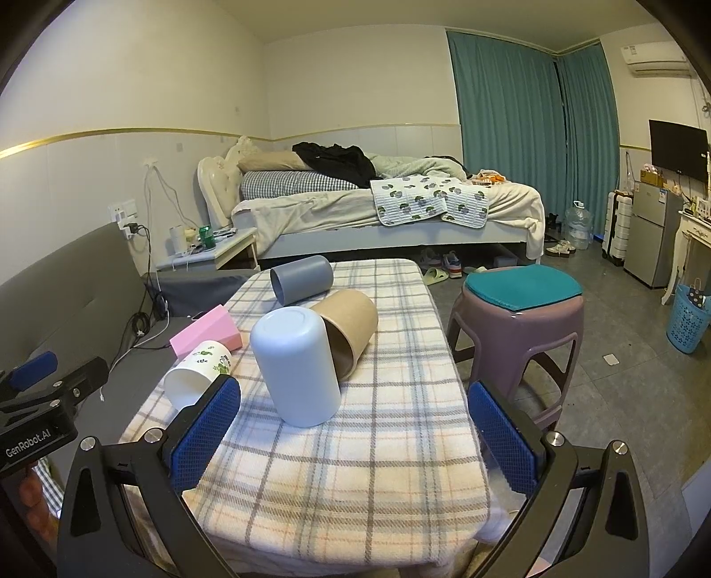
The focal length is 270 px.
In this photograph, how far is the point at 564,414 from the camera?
0.665 meters

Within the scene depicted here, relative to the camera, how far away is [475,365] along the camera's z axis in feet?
1.783

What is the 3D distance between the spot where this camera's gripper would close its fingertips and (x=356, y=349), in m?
0.168

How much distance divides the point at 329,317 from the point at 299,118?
308.4cm

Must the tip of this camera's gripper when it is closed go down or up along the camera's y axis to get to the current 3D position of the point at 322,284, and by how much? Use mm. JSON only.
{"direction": "up", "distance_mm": 62}

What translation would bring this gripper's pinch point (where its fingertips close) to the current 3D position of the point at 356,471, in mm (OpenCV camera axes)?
(0, 107, 67)

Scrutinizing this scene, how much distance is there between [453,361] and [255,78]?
3.201 meters

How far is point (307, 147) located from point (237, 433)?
1.956 m

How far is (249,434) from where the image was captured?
9.33 inches

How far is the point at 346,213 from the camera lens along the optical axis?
4.955 feet

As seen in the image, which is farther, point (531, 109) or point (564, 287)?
point (531, 109)

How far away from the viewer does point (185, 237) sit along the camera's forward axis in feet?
3.919

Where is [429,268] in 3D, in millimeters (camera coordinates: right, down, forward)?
(471, -193, 1691)

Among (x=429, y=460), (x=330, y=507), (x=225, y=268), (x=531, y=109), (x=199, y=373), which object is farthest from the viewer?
(x=531, y=109)

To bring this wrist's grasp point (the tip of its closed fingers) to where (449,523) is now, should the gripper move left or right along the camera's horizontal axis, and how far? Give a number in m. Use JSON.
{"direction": "right", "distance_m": 0.067}

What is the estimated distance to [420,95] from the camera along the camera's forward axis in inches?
92.19

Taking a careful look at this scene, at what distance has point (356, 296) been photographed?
345 mm

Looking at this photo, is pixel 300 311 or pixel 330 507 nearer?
pixel 330 507

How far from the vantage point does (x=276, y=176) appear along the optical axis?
1.667 m

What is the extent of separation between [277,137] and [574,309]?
3.166 metres

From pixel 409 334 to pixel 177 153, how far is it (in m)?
1.644

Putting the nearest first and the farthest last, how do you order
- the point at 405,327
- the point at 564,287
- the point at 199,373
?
the point at 199,373 → the point at 405,327 → the point at 564,287

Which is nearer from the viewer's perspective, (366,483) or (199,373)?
(366,483)

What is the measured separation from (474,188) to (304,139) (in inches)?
82.25

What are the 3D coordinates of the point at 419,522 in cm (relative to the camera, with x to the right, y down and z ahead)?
(4.7, 16.2, 14.7)

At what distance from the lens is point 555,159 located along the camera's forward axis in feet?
7.932

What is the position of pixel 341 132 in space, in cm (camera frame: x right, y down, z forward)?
(-14.5, -181.2, 259.2)
